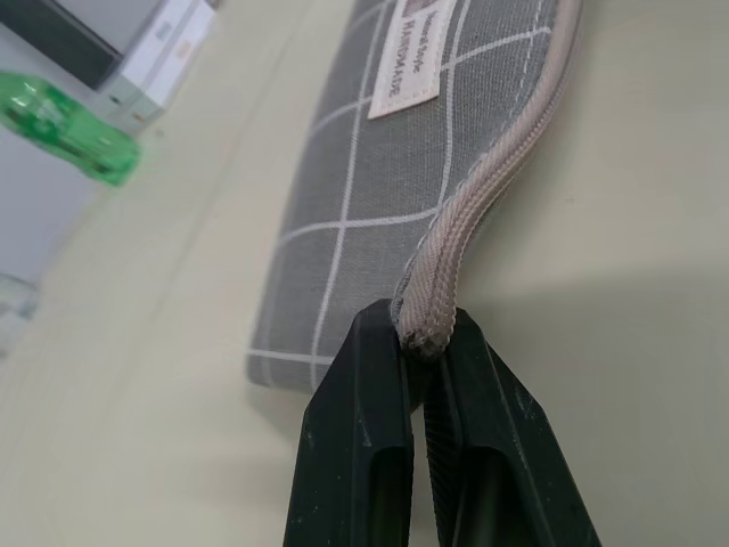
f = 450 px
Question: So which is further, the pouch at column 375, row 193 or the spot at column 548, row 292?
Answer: The pouch at column 375, row 193

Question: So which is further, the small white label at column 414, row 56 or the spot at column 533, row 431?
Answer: The small white label at column 414, row 56

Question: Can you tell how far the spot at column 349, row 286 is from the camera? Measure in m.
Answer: 0.118 meters

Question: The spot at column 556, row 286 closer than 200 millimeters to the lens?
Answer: Yes

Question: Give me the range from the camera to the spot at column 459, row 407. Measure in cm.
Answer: 6.5 centimeters

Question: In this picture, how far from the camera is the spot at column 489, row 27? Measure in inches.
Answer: 4.6 inches

